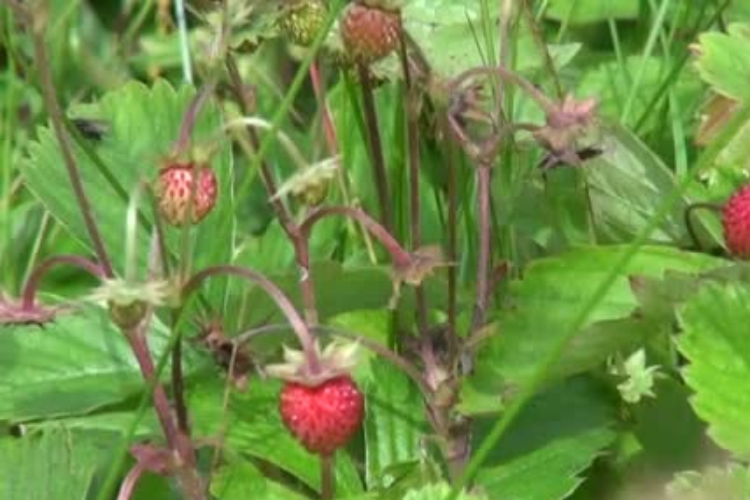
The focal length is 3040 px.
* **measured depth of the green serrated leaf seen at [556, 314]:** 0.435m
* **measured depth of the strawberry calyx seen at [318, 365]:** 0.388m
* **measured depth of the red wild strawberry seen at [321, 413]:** 0.385m
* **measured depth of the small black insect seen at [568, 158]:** 0.428m
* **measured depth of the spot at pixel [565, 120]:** 0.417m
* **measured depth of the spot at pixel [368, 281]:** 0.449m
